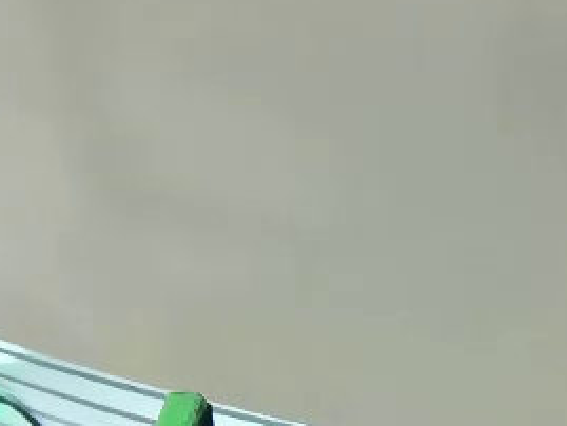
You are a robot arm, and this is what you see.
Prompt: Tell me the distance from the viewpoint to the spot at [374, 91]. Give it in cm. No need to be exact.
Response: 47

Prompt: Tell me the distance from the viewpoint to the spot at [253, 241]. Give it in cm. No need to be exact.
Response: 51

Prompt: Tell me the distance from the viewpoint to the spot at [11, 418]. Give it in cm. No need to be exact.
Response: 79

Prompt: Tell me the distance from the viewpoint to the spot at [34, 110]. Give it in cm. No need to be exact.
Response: 56

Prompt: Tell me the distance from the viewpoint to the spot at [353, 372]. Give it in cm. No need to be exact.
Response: 50

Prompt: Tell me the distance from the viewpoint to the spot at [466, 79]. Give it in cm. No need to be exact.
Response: 45

